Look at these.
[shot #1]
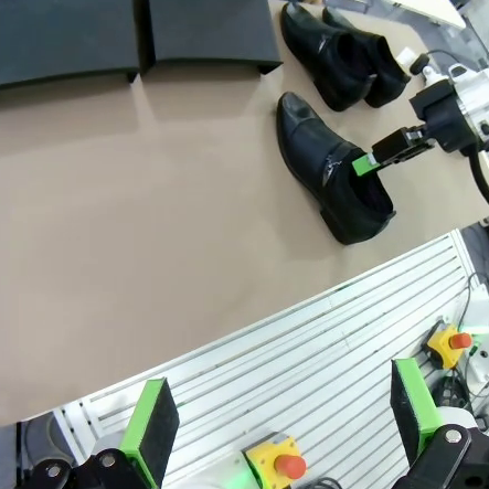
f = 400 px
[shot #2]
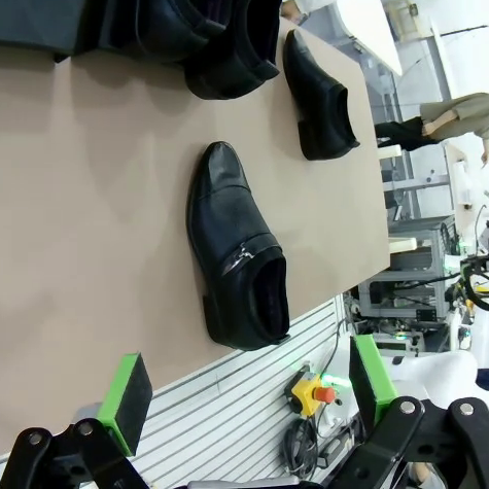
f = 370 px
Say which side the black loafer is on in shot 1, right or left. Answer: right
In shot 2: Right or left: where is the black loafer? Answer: left
